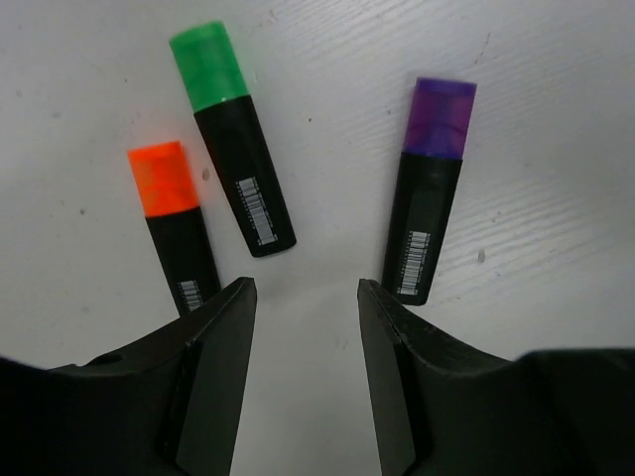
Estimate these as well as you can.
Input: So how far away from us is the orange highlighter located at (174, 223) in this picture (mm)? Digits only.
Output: 185
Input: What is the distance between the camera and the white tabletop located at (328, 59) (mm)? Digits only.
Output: 175
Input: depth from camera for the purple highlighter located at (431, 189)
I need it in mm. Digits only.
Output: 174
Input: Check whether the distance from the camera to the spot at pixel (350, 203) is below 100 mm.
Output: No.
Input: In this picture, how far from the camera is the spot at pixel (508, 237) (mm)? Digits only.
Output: 192
